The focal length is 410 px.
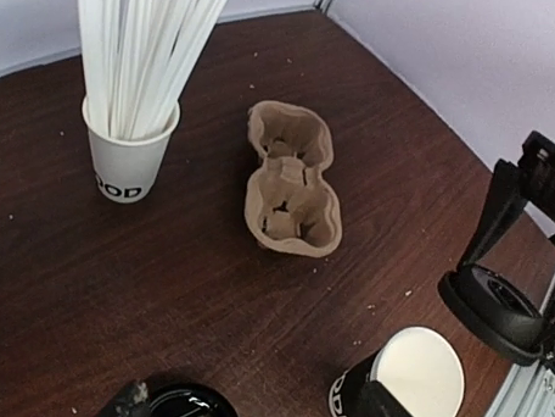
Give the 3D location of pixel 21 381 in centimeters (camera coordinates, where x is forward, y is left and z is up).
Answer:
(27.9, 21.4, -15.0)

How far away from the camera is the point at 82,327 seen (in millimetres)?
327

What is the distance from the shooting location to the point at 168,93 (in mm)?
342

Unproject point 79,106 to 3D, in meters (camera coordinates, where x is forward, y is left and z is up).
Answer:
(0.457, 0.245, 0.125)

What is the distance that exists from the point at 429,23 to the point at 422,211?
0.405 meters

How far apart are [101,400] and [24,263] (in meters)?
0.147

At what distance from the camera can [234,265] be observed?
1.366ft

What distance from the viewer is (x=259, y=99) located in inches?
22.55

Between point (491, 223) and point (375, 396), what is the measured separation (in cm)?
19.3

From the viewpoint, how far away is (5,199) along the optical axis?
1.178 feet

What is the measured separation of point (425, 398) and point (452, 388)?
3.1 centimetres

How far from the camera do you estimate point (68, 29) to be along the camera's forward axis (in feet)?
1.615

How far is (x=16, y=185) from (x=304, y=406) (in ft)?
1.208

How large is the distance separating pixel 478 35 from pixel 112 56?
646 millimetres

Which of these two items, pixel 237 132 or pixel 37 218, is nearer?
pixel 37 218

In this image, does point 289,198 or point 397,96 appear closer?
point 289,198

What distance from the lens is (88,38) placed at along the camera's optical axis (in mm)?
286

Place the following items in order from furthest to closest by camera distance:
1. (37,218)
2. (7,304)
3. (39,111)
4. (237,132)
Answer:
(237,132) > (39,111) > (37,218) > (7,304)

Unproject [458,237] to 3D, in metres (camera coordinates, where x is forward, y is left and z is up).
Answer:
(0.560, -0.264, -0.043)

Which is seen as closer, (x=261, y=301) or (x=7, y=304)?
(x=7, y=304)

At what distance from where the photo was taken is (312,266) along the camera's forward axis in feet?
1.471

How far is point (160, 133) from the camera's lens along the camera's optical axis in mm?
363

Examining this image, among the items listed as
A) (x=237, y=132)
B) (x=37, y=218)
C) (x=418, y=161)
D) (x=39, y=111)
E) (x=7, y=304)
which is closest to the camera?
(x=7, y=304)
